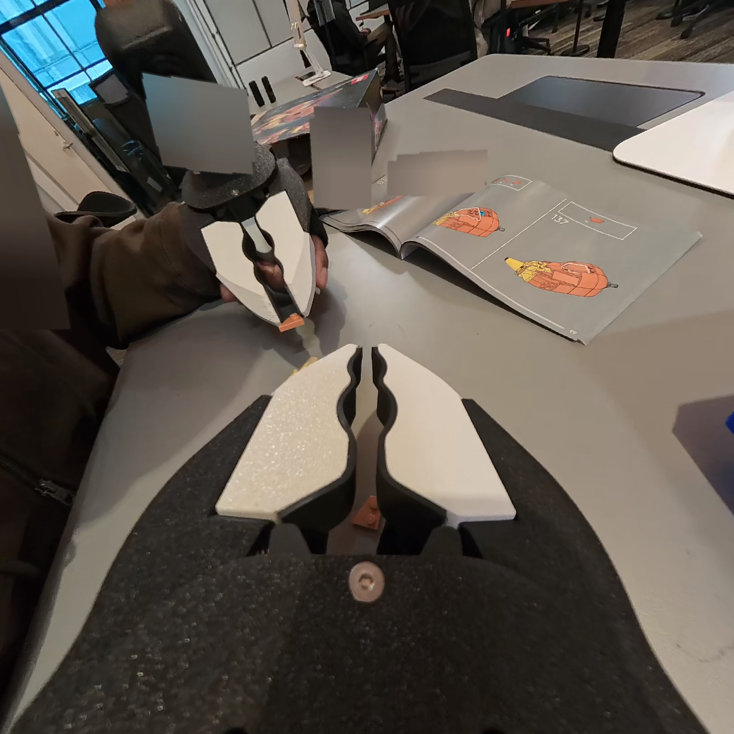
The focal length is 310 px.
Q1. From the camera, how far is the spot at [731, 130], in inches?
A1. 10.6

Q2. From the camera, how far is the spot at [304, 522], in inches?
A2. 2.7

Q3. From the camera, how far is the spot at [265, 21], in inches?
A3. 173.4

